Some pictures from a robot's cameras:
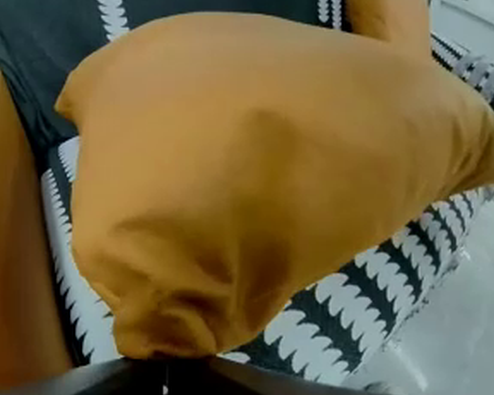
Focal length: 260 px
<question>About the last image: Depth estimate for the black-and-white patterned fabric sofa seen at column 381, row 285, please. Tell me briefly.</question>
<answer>Approximately 27.4 centimeters.</answer>
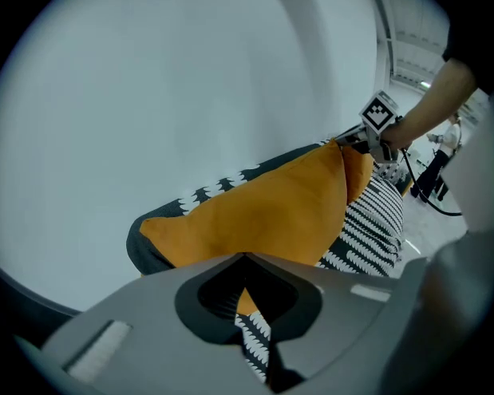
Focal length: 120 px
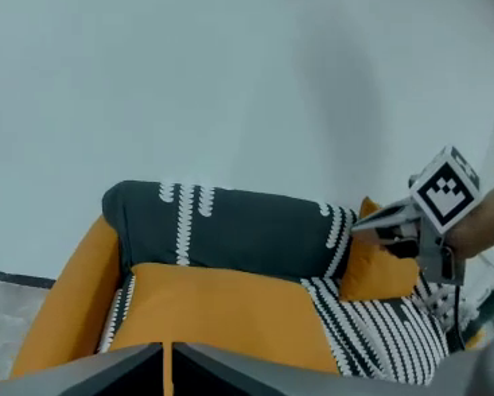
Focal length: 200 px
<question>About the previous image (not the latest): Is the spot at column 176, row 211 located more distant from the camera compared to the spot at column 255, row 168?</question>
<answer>no</answer>
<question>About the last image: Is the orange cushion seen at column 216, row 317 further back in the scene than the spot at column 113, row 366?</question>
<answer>yes</answer>
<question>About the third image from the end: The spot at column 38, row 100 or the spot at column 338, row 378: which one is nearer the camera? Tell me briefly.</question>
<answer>The spot at column 338, row 378, I think.</answer>
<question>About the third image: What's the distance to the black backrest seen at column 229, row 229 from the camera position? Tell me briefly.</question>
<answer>69.2 centimeters, roughly.</answer>
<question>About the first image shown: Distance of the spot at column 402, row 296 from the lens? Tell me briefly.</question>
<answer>Depth: 28.1 centimeters.</answer>
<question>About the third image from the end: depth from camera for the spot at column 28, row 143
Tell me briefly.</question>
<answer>Close to 33.9 centimeters.</answer>
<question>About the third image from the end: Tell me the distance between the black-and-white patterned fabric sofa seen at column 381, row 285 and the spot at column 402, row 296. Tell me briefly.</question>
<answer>roughly 3.6 centimeters</answer>
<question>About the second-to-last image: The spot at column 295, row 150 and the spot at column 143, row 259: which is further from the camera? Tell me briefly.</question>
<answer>The spot at column 295, row 150, by depth.</answer>
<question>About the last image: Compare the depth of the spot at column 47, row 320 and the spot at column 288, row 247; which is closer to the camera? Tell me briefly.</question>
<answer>It looks like the spot at column 47, row 320 is nearer.</answer>
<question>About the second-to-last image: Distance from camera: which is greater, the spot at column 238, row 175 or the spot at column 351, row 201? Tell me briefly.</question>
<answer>Probably the spot at column 351, row 201.</answer>
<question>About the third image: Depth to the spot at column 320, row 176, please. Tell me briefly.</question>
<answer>It's roughly 84.1 centimeters from the lens.</answer>
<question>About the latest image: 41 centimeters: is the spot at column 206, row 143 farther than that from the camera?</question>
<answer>yes</answer>
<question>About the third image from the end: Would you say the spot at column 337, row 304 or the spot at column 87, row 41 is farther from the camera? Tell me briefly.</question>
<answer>The spot at column 87, row 41 is deeper.</answer>
